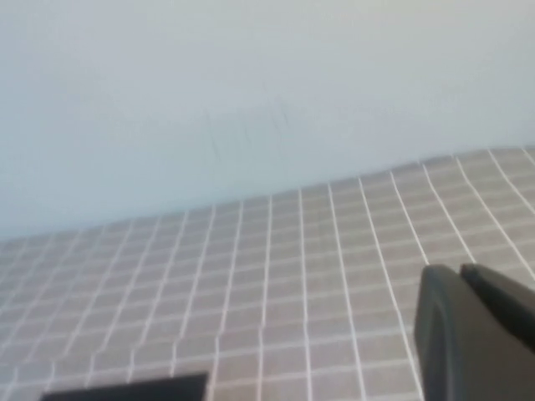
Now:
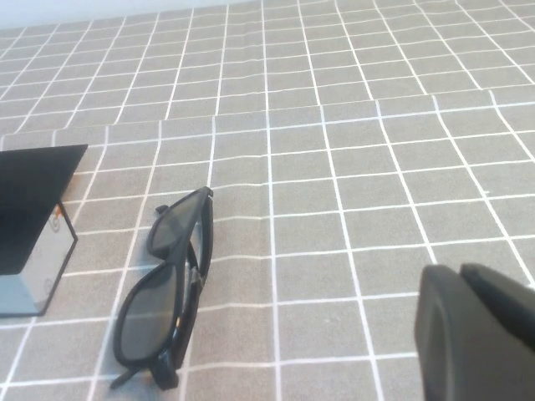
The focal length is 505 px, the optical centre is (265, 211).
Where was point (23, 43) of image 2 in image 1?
[133, 242]
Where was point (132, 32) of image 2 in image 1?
[222, 226]
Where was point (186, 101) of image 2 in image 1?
[278, 303]
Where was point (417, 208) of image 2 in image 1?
out of view
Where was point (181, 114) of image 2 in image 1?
[276, 319]
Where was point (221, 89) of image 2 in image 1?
[306, 289]
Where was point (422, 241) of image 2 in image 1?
out of view
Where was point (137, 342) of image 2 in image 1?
out of view
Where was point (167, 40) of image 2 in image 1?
[253, 234]
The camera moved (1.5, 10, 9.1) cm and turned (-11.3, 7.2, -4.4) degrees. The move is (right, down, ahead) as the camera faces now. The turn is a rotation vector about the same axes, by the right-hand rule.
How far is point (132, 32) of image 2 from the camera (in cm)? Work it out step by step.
Same point in image 1: (222, 226)
Lens distortion: small
Without the rotation = (222, 226) rotated by (11.3, -7.2, 4.4) degrees = (159, 119)
Parallax in y = 119 - 32 = 87 px
Pixels from centre = 119 - 211 = -92 px
Depth = (focal length × move down - pixels from centre × move ahead) / parallax = (505 × 10 - (-92) × 9.1) / 87 = (5050 - (-837.2)) / 87 = 5887.2 / 87 = 67.7 cm
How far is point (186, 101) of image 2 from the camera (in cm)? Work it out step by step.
Same point in image 1: (278, 303)
Lens distortion: small
Without the rotation = (278, 303) rotated by (11.3, -7.2, 4.4) degrees = (211, 201)
Parallax in y = 201 - 101 = 100 px
Pixels from centre = 201 - 211 = -10 px
Depth = (focal length × move down - pixels from centre × move ahead) / parallax = (505 × 10 - (-10) × 9.1) / 100 = (5050 - (-91)) / 100 = 5141 / 100 = 51.4 cm
